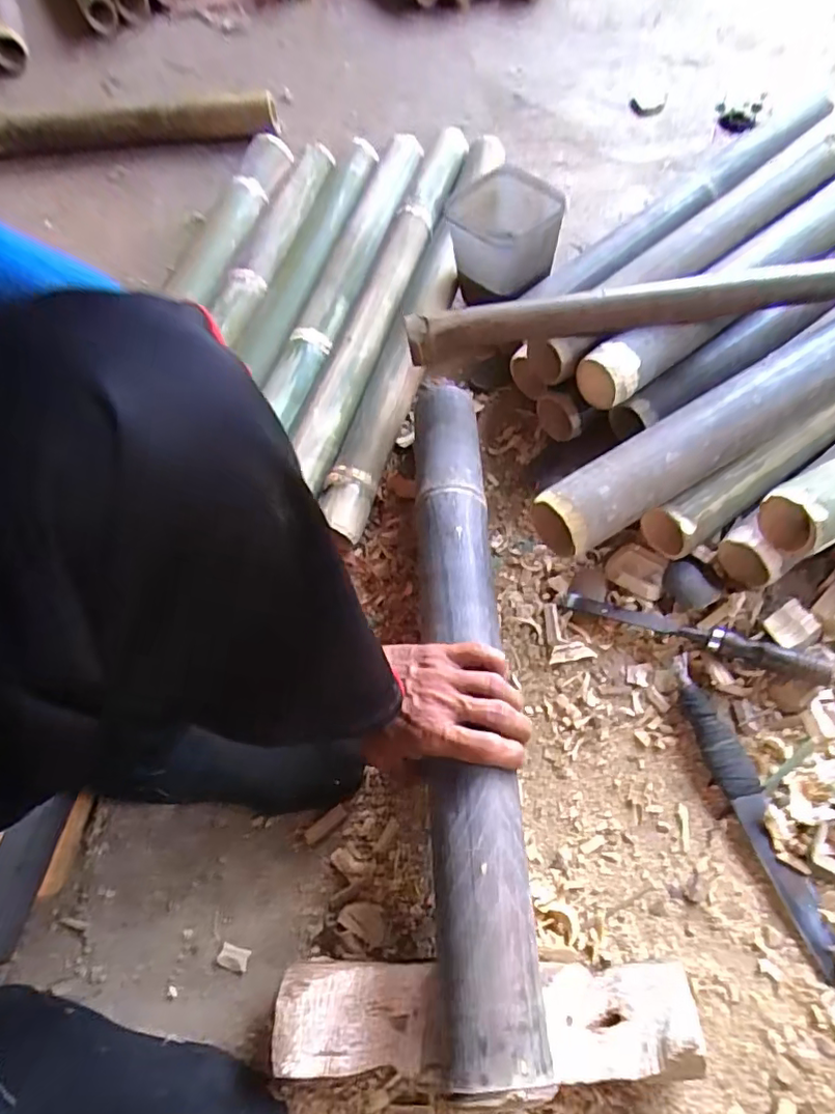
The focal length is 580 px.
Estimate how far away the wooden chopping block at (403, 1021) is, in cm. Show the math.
Opposite edges: (273, 1021), (700, 1024)
True size ≈ 32.1 cm
Size in the image = √((700 − 273)² + (1024 − 1021)²) = 427 px
Depth = focal length × true size ÷ size in the image = 580 × 32.1 ÷ 427 = 43.6 cm
